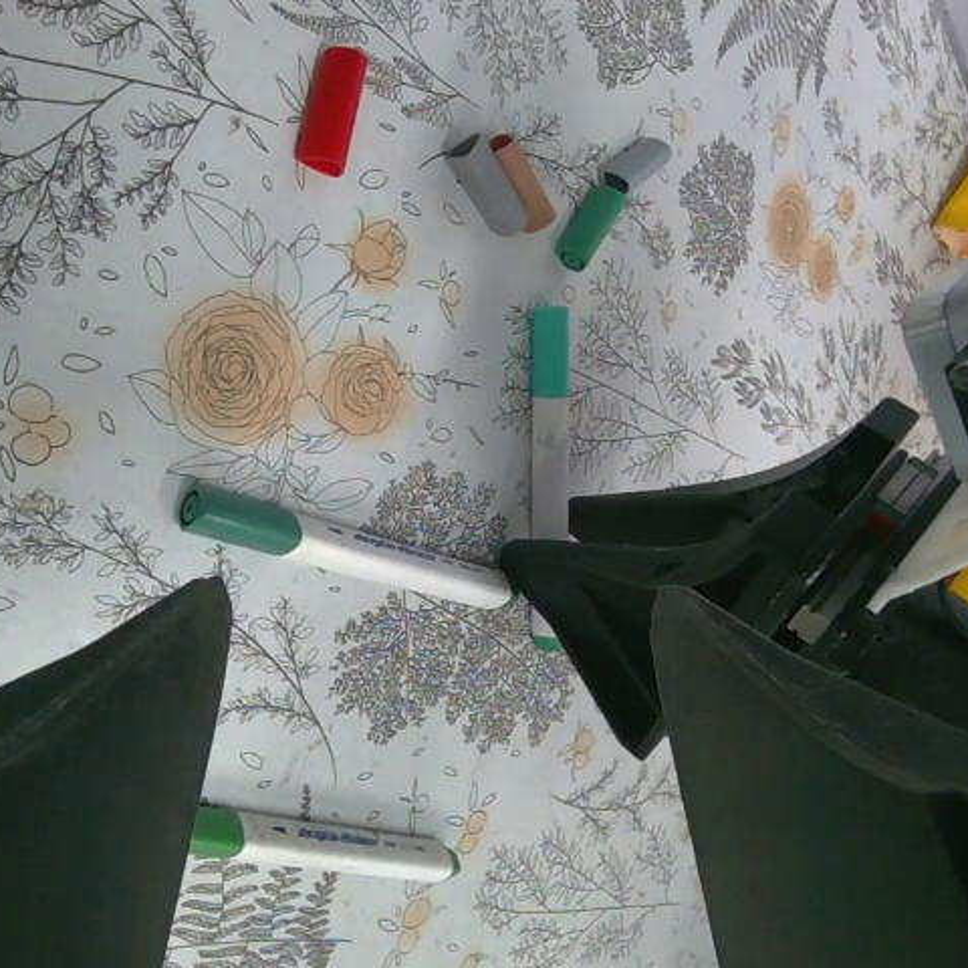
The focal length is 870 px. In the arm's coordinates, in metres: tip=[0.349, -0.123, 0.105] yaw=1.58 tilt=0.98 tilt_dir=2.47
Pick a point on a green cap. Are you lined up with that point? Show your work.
Green cap: at (218, 515)
Going straight down, the gripper lands at: (200, 522)
Gap right in the image ≈ 0.005 m
Gap up in the image ≈ 0.002 m
Image right, in the arm's axes = (cos(yaw), sin(yaw)) = (cos(1.58), sin(1.58)) = (-0.009, 1.000)
Image up, in the arm's axes = (-sin(yaw), cos(yaw)) = (-1.000, -0.009)
Move = gap right · image right + gap up · image up = 0.005 · (-0.009, 1.000) + 0.002 · (-1.000, -0.009) = (-0.002, 0.005) m
Goal = tip + move = (0.349, -0.123) + (-0.002, 0.005) = (0.347, -0.118) m
Length of the move = √((-0.002)² + 0.005²) = 0.005 m
Lined up (within 0.02 m)? 0.005 < 0.02, so yes
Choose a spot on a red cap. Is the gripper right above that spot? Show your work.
Red cap: at (337, 81)
Going straight down, the gripper lands at: (200, 522)
Gap right in the image ≈ 0.043 m
Gap up in the image ≈ 0.111 m
Image right, in the arm's axes = (cos(yaw), sin(yaw)) = (cos(1.58), sin(1.58)) = (-0.009, 1.000)
Image up, in the arm's axes = (-sin(yaw), cos(yaw)) = (-1.000, -0.009)
Move = gap right · image right + gap up · image up = 0.043 · (-0.009, 1.000) + 0.111 · (-1.000, -0.009) = (-0.111, 0.042) m
Goal = tip + move = (0.349, -0.123) + (-0.111, 0.042) = (0.238, -0.081) m
Length of the move = √((-0.111)² + 0.042²) = 0.119 m
Lined up (within 0.02 m)? 0.119 ≥ 0.02, so no
